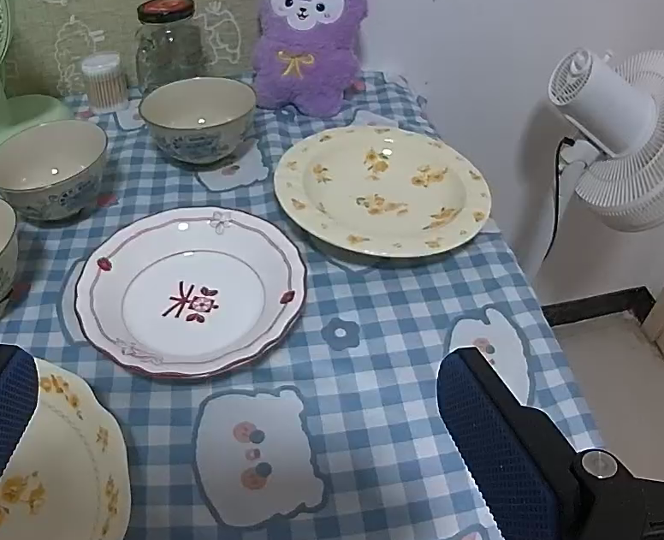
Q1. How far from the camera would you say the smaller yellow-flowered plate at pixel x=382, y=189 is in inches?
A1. about 20.7 in

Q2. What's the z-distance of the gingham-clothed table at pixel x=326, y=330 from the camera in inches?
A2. about 15.8 in

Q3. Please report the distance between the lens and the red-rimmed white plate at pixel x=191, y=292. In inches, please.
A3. about 16.2 in

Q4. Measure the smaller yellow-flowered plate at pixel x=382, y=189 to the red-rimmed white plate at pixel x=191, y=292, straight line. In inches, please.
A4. about 8.7 in

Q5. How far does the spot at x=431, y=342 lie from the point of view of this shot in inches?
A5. about 15.7 in

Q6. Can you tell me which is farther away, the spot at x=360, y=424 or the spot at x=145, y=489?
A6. the spot at x=360, y=424

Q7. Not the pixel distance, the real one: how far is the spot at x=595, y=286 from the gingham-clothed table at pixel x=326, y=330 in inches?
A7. about 44.2 in

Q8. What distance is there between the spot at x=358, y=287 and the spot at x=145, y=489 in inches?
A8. about 9.0 in

